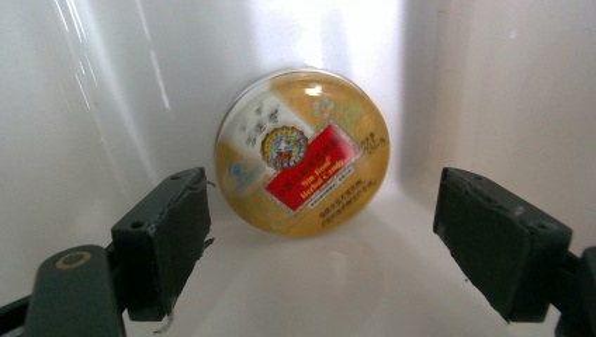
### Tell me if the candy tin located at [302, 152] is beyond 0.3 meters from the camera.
no

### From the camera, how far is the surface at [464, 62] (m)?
0.140 meters

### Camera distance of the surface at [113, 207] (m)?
0.134 meters

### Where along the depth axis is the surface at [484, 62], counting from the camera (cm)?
14.1 centimeters

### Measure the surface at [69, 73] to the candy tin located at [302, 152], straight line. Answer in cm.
9.2 centimeters

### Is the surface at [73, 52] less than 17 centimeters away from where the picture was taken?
yes

